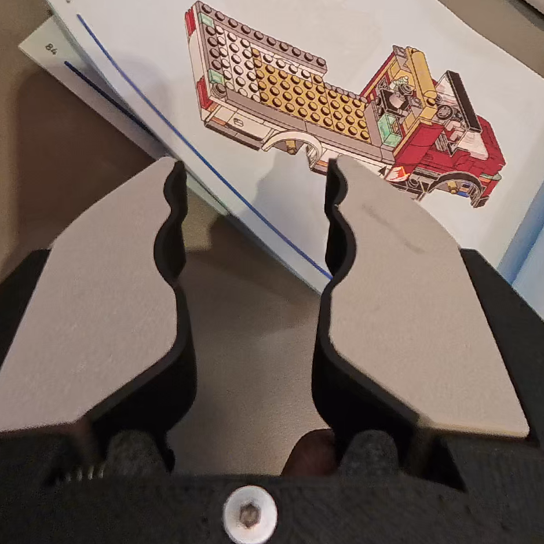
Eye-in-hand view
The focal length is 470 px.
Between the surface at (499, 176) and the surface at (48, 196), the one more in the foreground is the surface at (48, 196).
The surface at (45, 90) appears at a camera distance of 5.7in.
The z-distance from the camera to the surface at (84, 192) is 5.9in.
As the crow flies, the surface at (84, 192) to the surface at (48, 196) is 0.4in.
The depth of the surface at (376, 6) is 6.8in.
